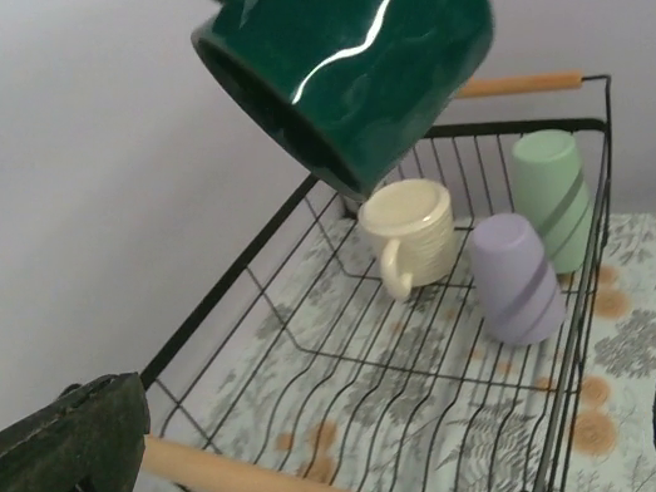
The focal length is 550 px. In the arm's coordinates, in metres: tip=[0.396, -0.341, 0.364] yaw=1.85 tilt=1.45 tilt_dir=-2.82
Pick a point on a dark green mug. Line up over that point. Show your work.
Dark green mug: pixel (345, 39)
Going straight down, the gripper lands: below the image
Offset right in the image ≈ 0.000 m
Offset up in the image ≈ 0.078 m
Image right, in the arm's axes = (cos(yaw), sin(yaw)) = (cos(1.85), sin(1.85)) = (-0.276, 0.961)
Image up, in the arm's axes = (-sin(yaw), cos(yaw)) = (-0.961, -0.276)
Move = offset right · image right + offset up · image up = 0.000 · (-0.276, 0.961) + 0.078 · (-0.961, -0.276) = (-0.075, -0.022) m
New position = tip + move = (0.396, -0.341) + (-0.075, -0.022) = (0.321, -0.363) m
Distance to move = √((-0.075)² + (-0.022)²) = 0.078 m
Lined up to begin with (within 0.02 m)? 0.078 ≥ 0.02, so no
